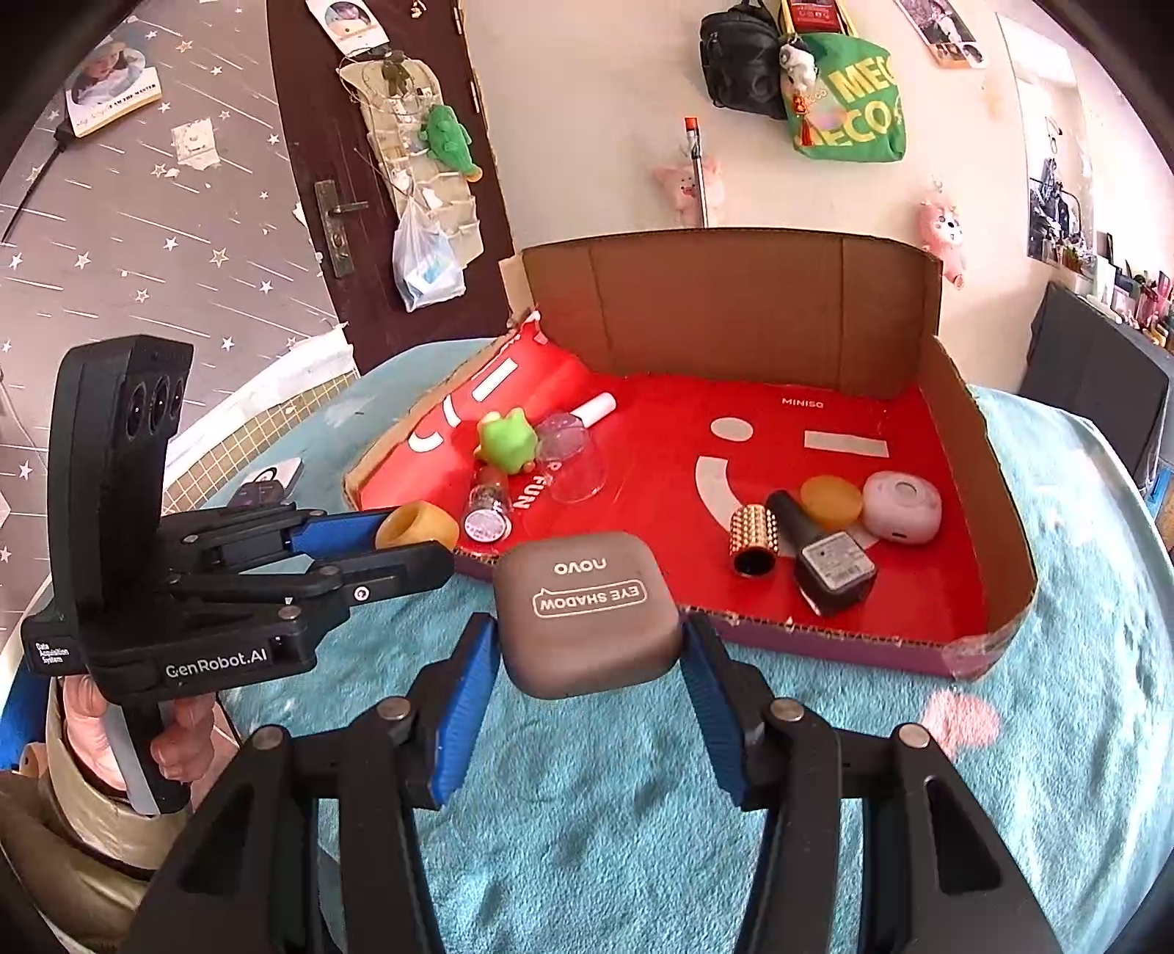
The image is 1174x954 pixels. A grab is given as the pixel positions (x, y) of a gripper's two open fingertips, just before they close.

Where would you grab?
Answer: [[728, 506], [759, 610]]

